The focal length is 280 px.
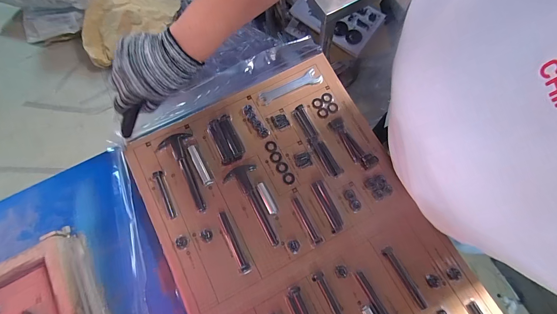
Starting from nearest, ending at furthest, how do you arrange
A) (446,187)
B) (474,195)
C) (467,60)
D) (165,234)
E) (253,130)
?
(467,60), (474,195), (446,187), (165,234), (253,130)

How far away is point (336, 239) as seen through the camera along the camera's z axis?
0.434 metres

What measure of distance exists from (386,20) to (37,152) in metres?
2.113

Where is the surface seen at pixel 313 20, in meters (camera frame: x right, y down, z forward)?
(0.167, -0.657, 1.365)

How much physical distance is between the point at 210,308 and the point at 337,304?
182mm

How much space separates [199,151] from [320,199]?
214 millimetres

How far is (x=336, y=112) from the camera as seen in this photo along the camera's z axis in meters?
0.500

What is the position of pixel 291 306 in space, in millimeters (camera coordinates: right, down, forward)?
(19, 213, 403)

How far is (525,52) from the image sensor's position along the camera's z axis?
0.197m

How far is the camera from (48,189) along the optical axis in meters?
0.486

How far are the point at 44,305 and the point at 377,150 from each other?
1.829ft

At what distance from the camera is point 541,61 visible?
0.191 metres

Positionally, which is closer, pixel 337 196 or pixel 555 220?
pixel 555 220

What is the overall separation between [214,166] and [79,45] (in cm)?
195.9

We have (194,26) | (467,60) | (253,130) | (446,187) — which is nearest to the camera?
(467,60)

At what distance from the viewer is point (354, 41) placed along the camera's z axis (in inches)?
52.68

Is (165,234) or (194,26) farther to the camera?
(165,234)

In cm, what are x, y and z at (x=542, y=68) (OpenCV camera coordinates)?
(17.9, -6.0, 19.1)

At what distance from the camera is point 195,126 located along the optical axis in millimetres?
485

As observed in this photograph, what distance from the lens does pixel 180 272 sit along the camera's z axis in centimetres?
41.8

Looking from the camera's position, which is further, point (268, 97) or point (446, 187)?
point (268, 97)

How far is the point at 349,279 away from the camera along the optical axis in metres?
0.414

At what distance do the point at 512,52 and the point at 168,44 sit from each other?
357 mm
